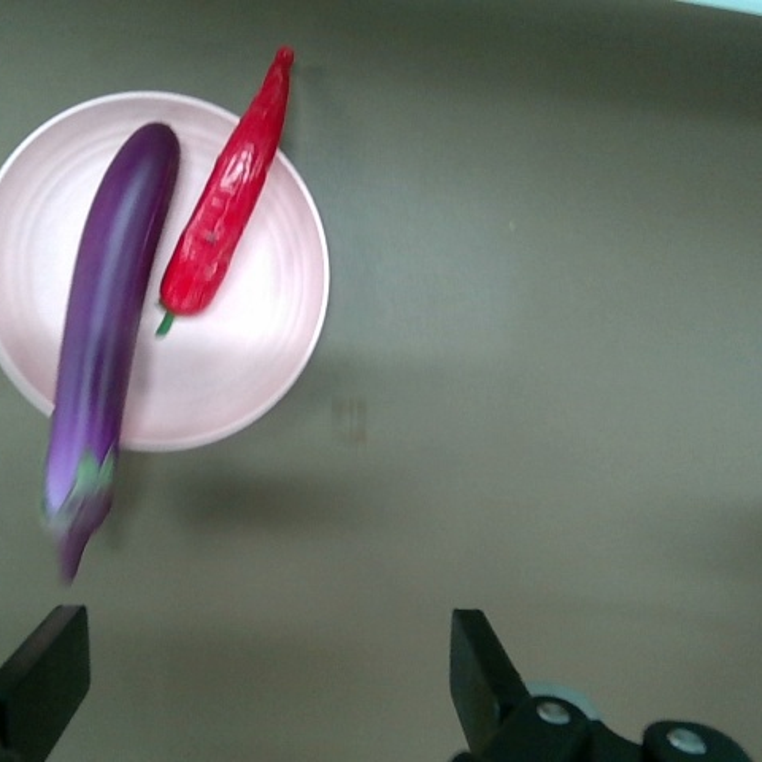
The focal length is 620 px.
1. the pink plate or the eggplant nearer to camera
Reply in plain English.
The eggplant is the nearer one.
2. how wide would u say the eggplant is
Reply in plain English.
Best guess: 37 mm.
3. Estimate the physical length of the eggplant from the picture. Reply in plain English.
Somewhere around 233 mm.
